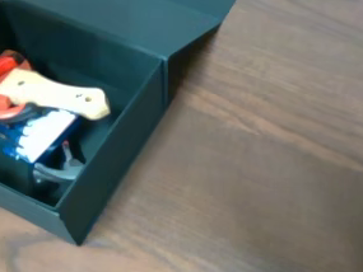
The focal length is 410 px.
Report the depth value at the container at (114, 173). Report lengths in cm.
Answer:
39.2 centimetres
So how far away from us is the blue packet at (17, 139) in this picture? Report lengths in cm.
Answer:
40.4 centimetres
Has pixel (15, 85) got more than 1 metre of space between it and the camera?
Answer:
no
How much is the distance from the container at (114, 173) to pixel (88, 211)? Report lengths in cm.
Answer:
4.5 centimetres
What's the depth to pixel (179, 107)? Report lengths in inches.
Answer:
18.6 inches
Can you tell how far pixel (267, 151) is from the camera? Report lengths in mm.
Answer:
444 millimetres
